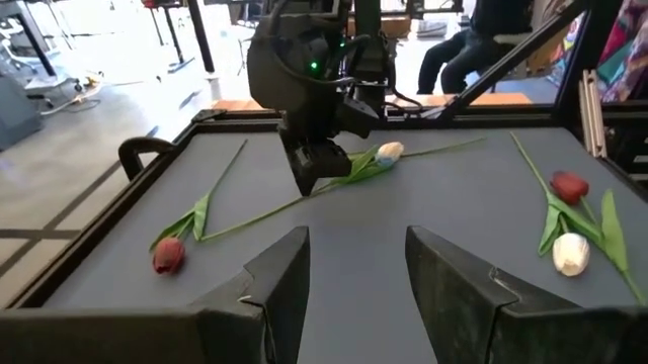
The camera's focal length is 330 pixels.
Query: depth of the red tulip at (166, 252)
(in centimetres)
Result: About 37.9 cm.
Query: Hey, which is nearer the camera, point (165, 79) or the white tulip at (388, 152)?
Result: The white tulip at (388, 152).
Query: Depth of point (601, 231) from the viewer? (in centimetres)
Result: About 38.5 cm.
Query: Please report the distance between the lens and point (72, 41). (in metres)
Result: About 4.359 m.
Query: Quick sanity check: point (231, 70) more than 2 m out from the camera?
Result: Yes.
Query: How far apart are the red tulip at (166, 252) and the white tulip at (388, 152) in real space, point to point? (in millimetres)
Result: About 347 mm.
